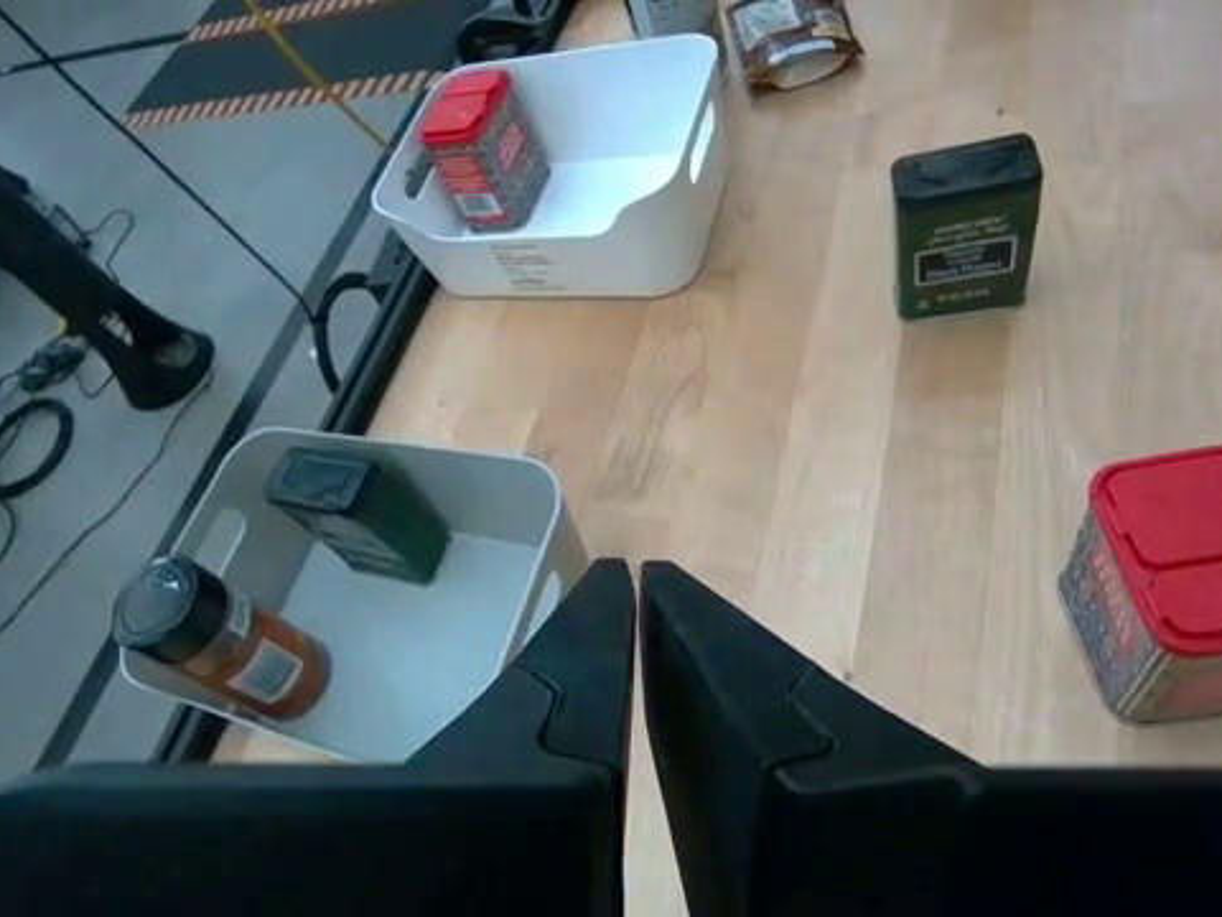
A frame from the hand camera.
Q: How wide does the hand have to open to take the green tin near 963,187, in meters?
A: about 0.058 metres
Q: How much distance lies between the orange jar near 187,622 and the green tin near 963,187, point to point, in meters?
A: about 0.377 metres
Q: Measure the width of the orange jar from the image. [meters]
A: about 0.041 metres
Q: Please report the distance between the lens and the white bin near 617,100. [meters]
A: about 0.521 metres
